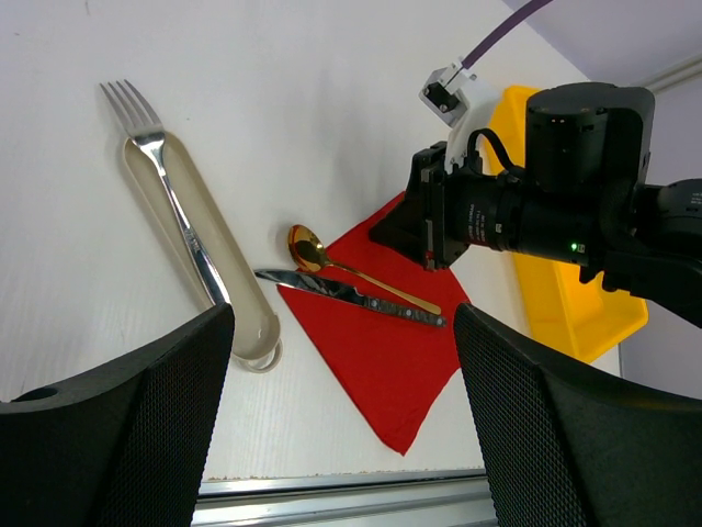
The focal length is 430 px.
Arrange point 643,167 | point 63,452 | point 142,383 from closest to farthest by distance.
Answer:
point 63,452
point 142,383
point 643,167

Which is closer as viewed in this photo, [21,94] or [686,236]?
[686,236]

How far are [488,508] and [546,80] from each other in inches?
26.24

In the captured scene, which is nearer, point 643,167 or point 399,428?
point 643,167

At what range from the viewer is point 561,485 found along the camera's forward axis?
0.08 meters

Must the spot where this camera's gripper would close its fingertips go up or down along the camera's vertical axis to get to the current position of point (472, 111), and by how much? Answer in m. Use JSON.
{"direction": "up", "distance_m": 0.128}

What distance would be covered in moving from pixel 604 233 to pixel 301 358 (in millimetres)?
252

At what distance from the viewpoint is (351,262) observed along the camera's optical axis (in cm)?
42.4

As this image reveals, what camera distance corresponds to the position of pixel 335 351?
39.7 centimetres

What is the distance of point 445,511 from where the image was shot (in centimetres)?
44.6

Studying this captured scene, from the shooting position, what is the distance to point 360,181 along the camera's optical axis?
1.476 feet

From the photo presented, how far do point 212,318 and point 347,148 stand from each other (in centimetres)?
34.6

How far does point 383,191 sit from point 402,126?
9.2cm

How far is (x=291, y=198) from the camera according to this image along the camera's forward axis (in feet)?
1.31

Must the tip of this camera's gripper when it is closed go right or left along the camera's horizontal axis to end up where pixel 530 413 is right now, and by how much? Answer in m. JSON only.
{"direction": "right", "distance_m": 0.043}

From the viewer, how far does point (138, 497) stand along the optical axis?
0.283 ft

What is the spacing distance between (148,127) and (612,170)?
0.32 meters

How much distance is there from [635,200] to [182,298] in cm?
31.6

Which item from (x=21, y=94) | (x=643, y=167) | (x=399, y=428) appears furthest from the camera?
(x=399, y=428)

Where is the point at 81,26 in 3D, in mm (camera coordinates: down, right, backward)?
(-178, -201, -317)

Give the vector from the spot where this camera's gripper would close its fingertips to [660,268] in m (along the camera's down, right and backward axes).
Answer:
(-0.017, 0.180, -0.095)

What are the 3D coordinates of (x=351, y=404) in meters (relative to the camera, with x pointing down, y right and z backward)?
(0.129, 0.000, -0.400)

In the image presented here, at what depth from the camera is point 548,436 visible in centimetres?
8.7

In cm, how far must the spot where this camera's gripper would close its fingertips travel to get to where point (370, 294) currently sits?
28.2

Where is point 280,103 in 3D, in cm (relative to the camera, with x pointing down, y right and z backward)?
(-15.4, -6.8, -40.7)

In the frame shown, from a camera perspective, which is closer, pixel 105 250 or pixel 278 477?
pixel 105 250

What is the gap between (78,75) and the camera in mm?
310
